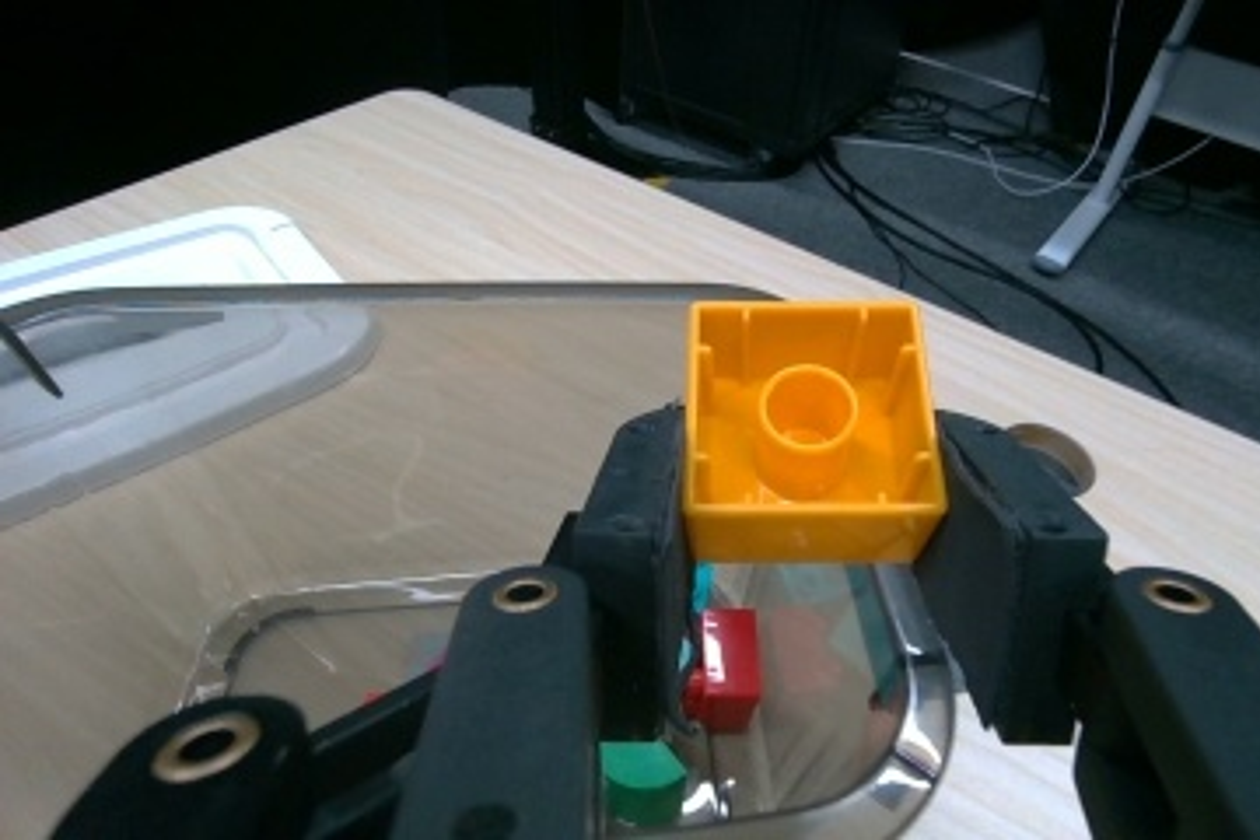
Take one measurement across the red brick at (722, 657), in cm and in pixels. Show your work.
Real size ≈ 4.2 cm
Endpoints: (722, 610), (722, 733)
Apparent size = 733 − 610 = 123 px
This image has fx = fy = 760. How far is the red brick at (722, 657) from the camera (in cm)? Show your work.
Depth = focal length × real size / apparent size = 760 × 4.2 / 123 = 26.0 cm
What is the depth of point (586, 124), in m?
1.754
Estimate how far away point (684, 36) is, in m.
1.705
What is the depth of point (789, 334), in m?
0.110
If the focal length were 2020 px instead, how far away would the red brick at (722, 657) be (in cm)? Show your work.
Depth = focal length × real size / apparent size = 2020 × 4.2 / 123 = 69.0 cm
